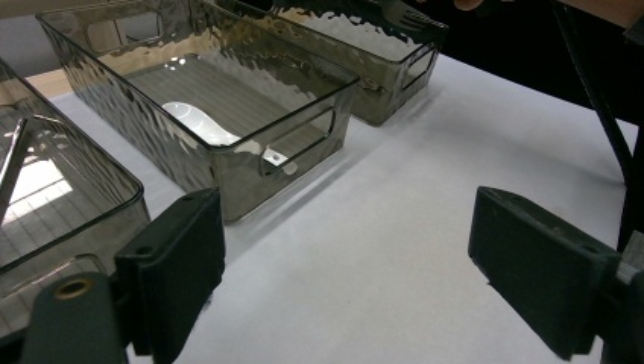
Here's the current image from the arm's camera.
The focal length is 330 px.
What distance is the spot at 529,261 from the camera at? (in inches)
About 3.0 inches.
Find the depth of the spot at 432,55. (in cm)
The camera is 39.7 centimetres from the spot at 432,55.
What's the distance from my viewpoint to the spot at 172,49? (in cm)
40.8 centimetres.
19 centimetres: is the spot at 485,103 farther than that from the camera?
Yes.
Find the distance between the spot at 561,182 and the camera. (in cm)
About 33.7 centimetres from the camera.
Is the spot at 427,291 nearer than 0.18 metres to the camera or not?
No.
